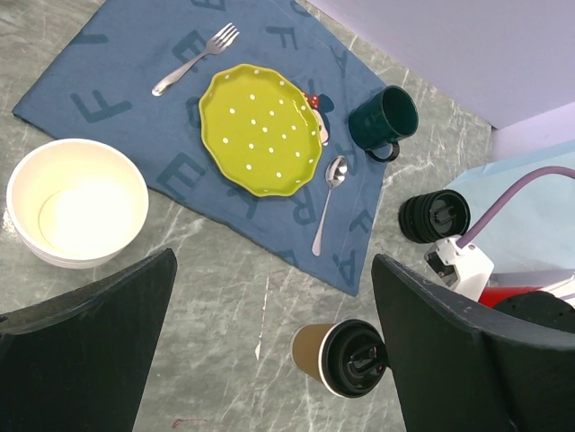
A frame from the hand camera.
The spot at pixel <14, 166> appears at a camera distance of 35.7 cm.
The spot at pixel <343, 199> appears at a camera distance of 58.4 cm.
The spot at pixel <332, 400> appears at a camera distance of 51.3 cm.
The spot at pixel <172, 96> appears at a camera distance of 45.5 cm.
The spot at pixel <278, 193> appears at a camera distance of 49.9 cm.
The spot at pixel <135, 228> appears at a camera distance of 26.2 cm.
